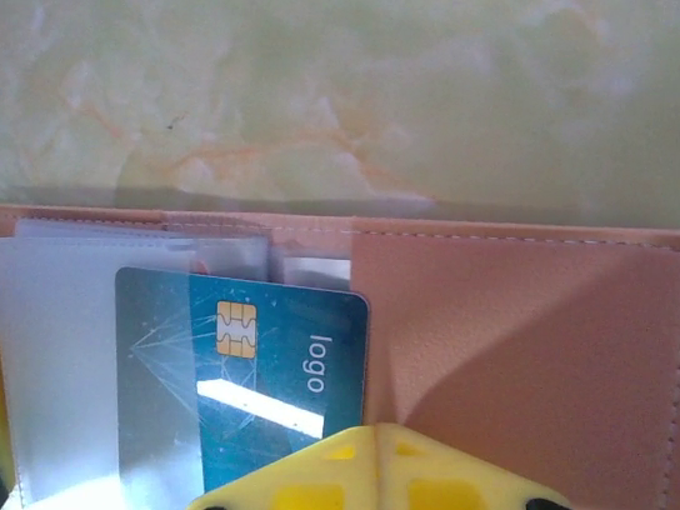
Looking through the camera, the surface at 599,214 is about 7.9 cm away.
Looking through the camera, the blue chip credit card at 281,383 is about 9.7 cm away.
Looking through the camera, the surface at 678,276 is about 7.4 cm away.
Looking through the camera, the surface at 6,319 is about 11.8 cm away.
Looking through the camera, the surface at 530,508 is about 6.0 cm away.
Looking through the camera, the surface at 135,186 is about 11.7 cm away.
